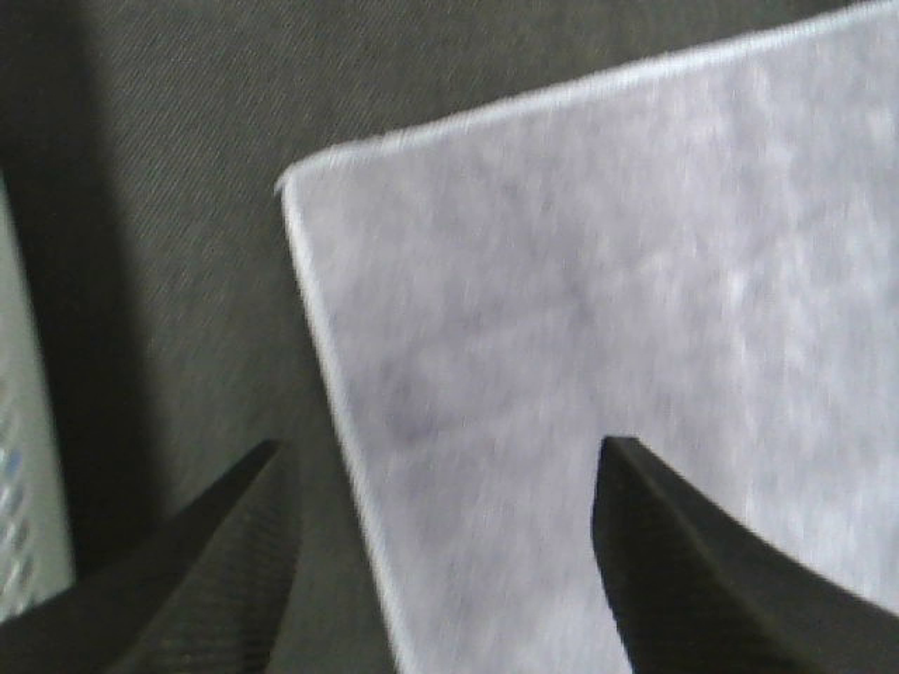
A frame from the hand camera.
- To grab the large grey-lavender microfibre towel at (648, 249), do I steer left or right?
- Right.
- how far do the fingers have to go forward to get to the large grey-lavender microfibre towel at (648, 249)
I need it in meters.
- 0.145 meters.
